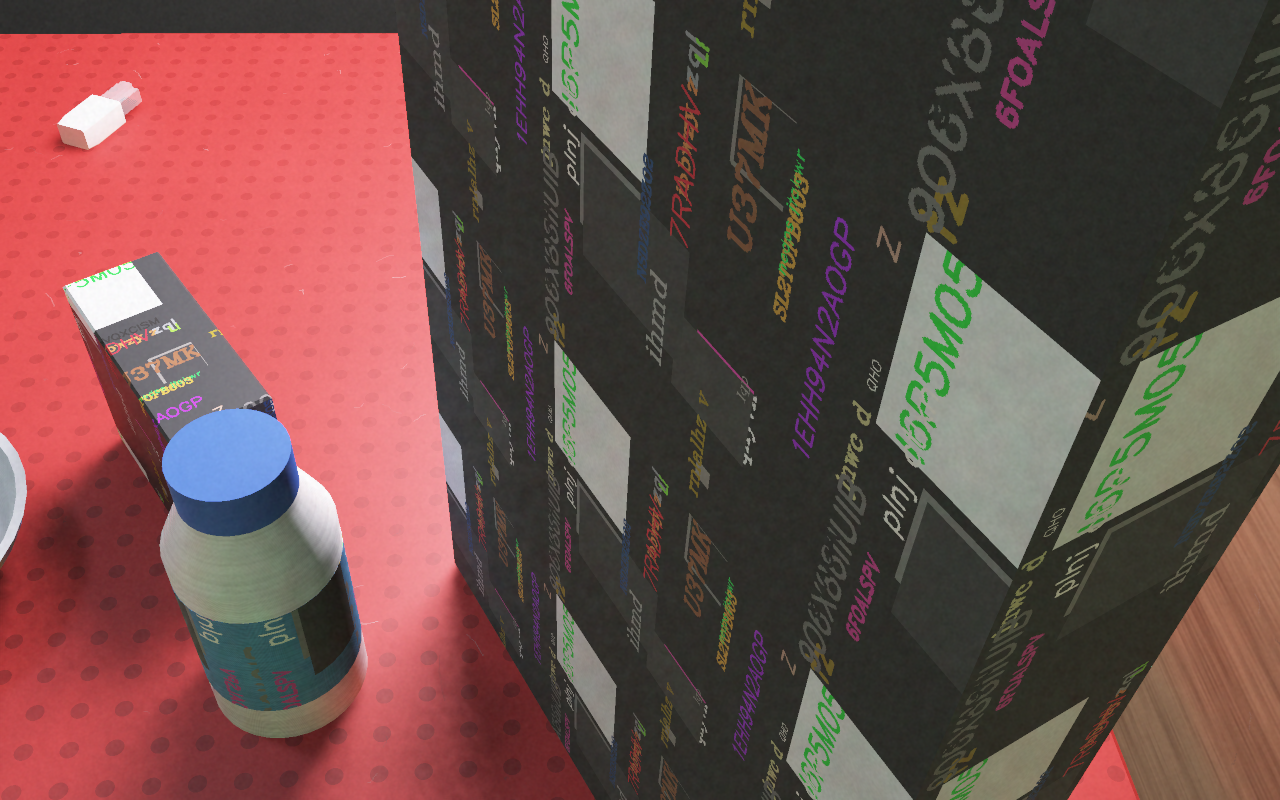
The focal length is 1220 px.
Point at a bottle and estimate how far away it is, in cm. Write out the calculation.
Position in the image: (261, 575)
Endpoints: (178, 602), (343, 542)
Apparent size = √((343 - 178)² + (602 - 542)²) = 176 px
Physical size ≈ 4.2 cm
Depth = focal length × physical size / apparent size = 1220 × 4.2 / 176 = 29.1 cm
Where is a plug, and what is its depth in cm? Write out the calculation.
Position in the image: (98, 116)
Endpoints: (65, 142), (135, 88)
Apparent size = √((135 - 65)² + (142 - 88)²) = 88 px
Physical size ≈ 4.2 cm
Depth = focal length × physical size / apparent size = 1220 × 4.2 / 88 = 58.2 cm
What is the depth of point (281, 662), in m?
0.320
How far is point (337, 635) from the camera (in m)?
0.331
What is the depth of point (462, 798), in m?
0.336
